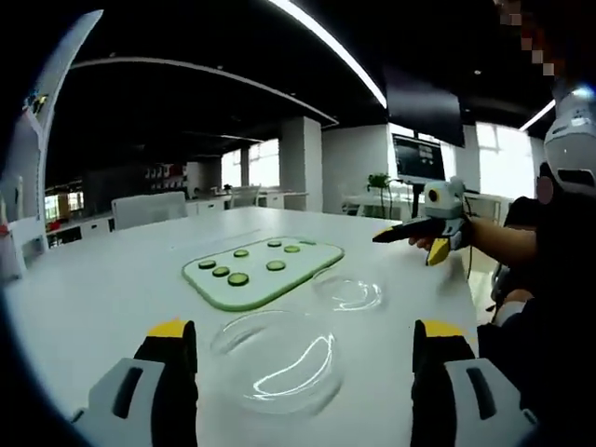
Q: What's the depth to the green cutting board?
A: 31cm.
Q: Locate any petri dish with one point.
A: column 277, row 361
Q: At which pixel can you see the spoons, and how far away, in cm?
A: No spoons in this image.
